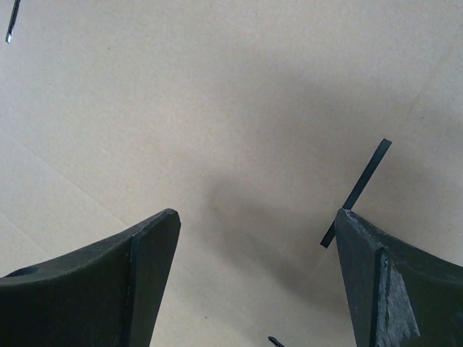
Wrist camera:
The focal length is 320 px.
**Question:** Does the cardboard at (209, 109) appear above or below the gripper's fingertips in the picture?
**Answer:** above

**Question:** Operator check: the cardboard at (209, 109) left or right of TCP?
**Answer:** left

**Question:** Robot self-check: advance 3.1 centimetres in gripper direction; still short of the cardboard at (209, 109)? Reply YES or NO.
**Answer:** YES

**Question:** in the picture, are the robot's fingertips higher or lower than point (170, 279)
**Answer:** higher

